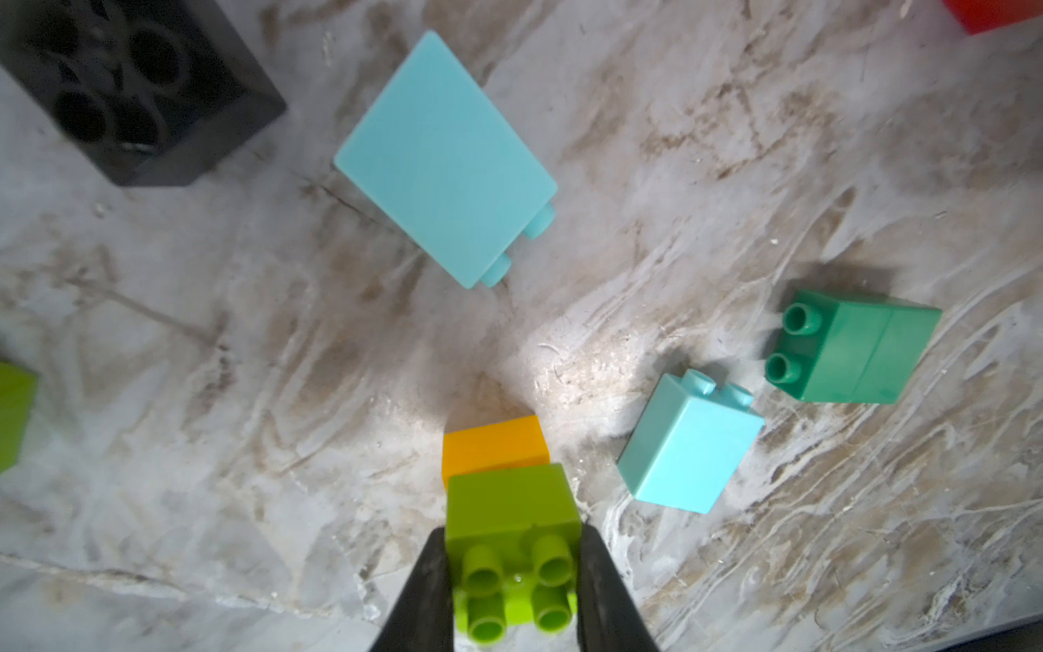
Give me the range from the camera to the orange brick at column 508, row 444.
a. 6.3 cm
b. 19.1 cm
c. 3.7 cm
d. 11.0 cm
d.
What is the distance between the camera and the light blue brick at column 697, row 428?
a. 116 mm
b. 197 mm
a.
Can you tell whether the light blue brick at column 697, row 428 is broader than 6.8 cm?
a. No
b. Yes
a.
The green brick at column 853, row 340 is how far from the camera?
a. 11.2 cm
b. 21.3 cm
a.
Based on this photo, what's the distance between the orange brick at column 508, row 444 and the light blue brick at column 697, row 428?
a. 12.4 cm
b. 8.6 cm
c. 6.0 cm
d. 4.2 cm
c.
